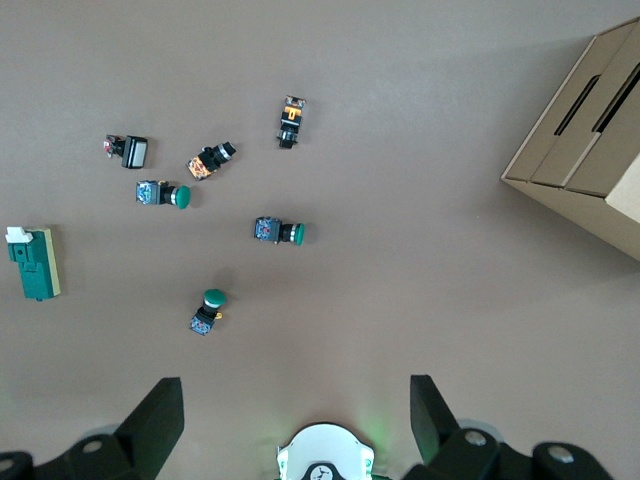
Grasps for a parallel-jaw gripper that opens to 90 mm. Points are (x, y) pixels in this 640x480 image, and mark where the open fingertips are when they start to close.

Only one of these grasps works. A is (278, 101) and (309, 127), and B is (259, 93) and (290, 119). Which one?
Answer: A

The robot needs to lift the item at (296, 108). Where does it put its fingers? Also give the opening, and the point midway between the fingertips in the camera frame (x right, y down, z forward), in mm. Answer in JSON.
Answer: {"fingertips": [[276, 121], [307, 127]], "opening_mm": 49, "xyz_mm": [-48, -183, 605]}

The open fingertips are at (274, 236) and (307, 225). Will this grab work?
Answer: No

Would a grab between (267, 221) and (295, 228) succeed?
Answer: No

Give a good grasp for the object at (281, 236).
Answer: [[272, 245], [282, 212]]

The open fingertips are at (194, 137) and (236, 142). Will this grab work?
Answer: No

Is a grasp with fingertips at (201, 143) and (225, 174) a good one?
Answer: Yes

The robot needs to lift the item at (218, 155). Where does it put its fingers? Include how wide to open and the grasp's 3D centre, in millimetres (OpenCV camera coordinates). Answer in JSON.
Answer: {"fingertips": [[202, 144], [225, 172]], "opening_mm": 57, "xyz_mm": [-175, -134, 624]}

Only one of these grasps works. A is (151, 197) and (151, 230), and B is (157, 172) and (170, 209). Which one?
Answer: B

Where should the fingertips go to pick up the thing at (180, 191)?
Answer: [[166, 209], [167, 176]]

